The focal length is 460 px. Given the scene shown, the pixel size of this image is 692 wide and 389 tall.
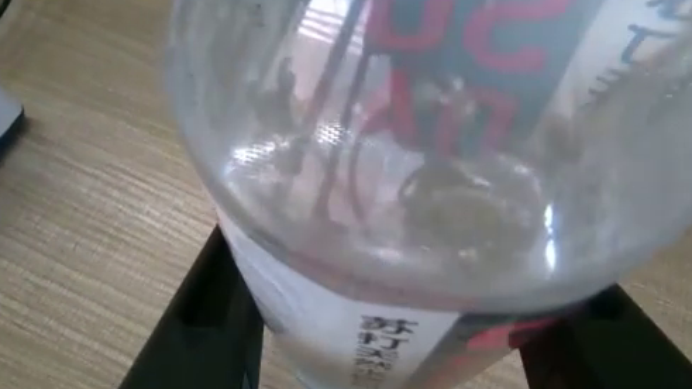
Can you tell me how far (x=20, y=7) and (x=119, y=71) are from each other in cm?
7.9

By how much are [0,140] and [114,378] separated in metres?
0.125

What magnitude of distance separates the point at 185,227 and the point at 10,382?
0.292 feet

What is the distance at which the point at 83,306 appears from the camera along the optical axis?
187 mm

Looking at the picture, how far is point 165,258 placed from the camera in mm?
196

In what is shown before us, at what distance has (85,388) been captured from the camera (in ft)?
0.567

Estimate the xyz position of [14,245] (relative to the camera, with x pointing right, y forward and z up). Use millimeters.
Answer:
(-146, 198, -23)

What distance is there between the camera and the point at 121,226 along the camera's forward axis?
0.665ft

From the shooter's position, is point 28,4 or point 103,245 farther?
point 28,4

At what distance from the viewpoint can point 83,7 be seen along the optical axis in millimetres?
265

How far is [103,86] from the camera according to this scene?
9.36 inches

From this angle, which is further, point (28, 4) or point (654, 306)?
point (28, 4)

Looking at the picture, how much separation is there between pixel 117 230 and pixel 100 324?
42 mm

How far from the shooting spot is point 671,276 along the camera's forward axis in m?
0.196

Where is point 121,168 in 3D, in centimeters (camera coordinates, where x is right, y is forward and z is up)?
(-10.6, 21.6, 1.2)

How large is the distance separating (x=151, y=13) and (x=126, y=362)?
0.196 meters

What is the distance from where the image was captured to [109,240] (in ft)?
0.655

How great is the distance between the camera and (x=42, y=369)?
17.6cm

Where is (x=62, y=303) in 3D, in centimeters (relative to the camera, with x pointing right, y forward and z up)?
(-11.8, 18.7, -4.6)

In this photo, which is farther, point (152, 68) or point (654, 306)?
point (152, 68)

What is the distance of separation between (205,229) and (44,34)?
6.12 inches
